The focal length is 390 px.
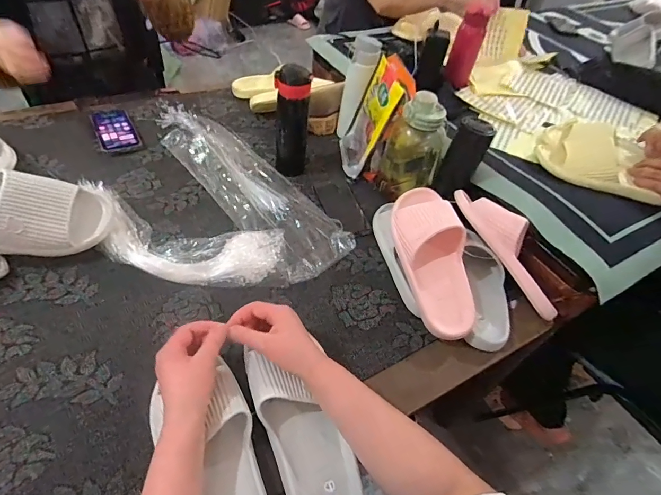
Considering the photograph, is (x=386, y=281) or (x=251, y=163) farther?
(x=251, y=163)

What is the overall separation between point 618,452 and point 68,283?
1.509 meters

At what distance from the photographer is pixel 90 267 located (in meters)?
0.618

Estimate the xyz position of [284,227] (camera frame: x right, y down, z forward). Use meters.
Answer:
(-0.083, -0.035, 0.704)

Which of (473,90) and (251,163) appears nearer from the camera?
(251,163)

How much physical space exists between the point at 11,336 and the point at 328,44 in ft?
3.276

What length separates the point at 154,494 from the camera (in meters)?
0.357

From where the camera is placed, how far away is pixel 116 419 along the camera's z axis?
0.475 meters

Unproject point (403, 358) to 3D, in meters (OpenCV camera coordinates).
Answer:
(0.110, 0.169, 0.584)

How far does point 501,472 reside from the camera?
3.603ft

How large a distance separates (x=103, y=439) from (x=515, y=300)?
648 mm

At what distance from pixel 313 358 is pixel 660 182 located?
0.721 m

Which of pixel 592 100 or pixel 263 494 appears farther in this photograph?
pixel 592 100

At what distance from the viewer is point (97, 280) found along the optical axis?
604 millimetres

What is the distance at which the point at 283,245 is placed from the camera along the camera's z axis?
683mm

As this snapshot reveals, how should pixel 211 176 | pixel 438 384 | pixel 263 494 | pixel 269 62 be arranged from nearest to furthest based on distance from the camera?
1. pixel 263 494
2. pixel 438 384
3. pixel 211 176
4. pixel 269 62

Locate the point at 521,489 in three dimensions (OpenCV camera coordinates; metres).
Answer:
(0.533, 0.679, 1.073)

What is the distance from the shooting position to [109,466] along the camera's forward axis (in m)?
0.438

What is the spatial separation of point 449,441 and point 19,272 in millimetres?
1129

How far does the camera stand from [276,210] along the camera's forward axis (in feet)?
2.412

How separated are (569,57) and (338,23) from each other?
29.59 inches

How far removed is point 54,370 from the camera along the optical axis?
504mm

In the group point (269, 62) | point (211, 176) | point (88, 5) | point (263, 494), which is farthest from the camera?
point (269, 62)
